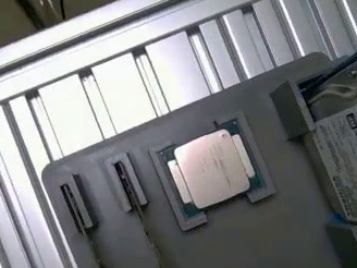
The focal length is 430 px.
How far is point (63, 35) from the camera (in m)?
0.292
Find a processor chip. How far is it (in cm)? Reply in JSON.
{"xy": [213, 169], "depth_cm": 26.9}
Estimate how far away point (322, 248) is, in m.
0.280
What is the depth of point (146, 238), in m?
0.283
